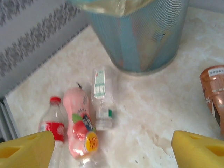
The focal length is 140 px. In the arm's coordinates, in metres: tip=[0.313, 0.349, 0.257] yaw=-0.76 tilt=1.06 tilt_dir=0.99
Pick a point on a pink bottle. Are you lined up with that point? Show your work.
Pink bottle: pixel (78, 126)
Going straight down, the gripper lands at: (147, 162)
Gap right in the picture ≈ -0.133 m
Gap up in the picture ≈ 0.068 m
Picture right, in the arm's axes = (cos(yaw), sin(yaw)) = (cos(-0.76), sin(-0.76)) = (0.725, -0.689)
Picture up, in the arm's axes = (-sin(yaw), cos(yaw)) = (0.689, 0.725)
Move = gap right * picture right + gap up * picture up = -0.133 * (0.725, -0.689) + 0.068 * (0.689, 0.725) = (-0.050, 0.141) m
New position = tip + move = (0.313, 0.349) + (-0.050, 0.141) = (0.263, 0.490) m
Length of the move = sqrt((-0.050)^2 + 0.141^2) = 0.150 m
Lined up (within 0.02 m)? 0.150 >= 0.02, so no
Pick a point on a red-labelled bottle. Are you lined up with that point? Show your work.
Red-labelled bottle: pixel (54, 122)
Going straight down, the gripper lands at: (147, 162)
Gap right in the picture ≈ -0.211 m
Gap up in the picture ≈ 0.088 m
Picture right, in the arm's axes = (cos(yaw), sin(yaw)) = (cos(-0.76), sin(-0.76)) = (0.725, -0.689)
Picture up, in the arm's axes = (-sin(yaw), cos(yaw)) = (0.689, 0.725)
Move = gap right * picture right + gap up * picture up = -0.211 * (0.725, -0.689) + 0.088 * (0.689, 0.725) = (-0.092, 0.209) m
New position = tip + move = (0.313, 0.349) + (-0.092, 0.209) = (0.221, 0.558) m
Length of the move = sqrt((-0.092)^2 + 0.209^2) = 0.228 m
Lined up (within 0.02 m)? 0.228 >= 0.02, so no
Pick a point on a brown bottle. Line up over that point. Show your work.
Brown bottle: pixel (214, 95)
Going straight down, the gripper lands at: (147, 162)
Gap right in the picture ≈ 0.150 m
Gap up in the picture ≈ 0.109 m
Picture right, in the arm's axes = (cos(yaw), sin(yaw)) = (cos(-0.76), sin(-0.76)) = (0.725, -0.689)
Picture up, in the arm's axes = (-sin(yaw), cos(yaw)) = (0.689, 0.725)
Move = gap right * picture right + gap up * picture up = 0.150 * (0.725, -0.689) + 0.109 * (0.689, 0.725) = (0.184, -0.024) m
New position = tip + move = (0.313, 0.349) + (0.184, -0.024) = (0.497, 0.325) m
Length of the move = sqrt(0.184^2 + (-0.024)^2) = 0.186 m
Lined up to begin with (within 0.02 m)? 0.186 >= 0.02, so no
